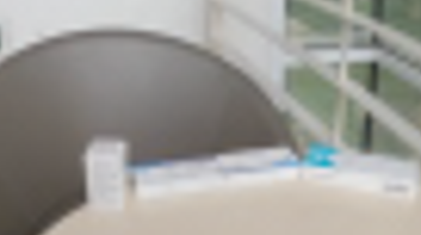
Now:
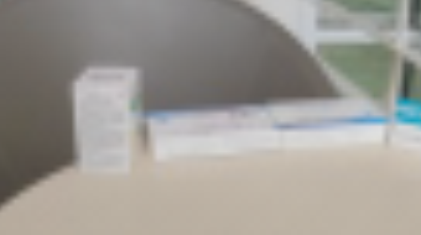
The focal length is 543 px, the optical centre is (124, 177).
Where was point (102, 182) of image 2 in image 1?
[105, 218]
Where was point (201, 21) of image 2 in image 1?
[173, 71]
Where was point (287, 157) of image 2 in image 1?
[228, 194]
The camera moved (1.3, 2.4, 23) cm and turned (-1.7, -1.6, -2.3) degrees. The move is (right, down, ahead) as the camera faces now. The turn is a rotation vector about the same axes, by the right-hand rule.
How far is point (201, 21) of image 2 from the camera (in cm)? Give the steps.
Match in image 1: (173, 71)
Lens distortion: too large to triangulate
Depth by eye ~ 105.9 cm
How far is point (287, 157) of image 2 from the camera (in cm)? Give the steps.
Match in image 1: (228, 194)
Lens distortion: too large to triangulate
Depth by eye ~ 44.1 cm
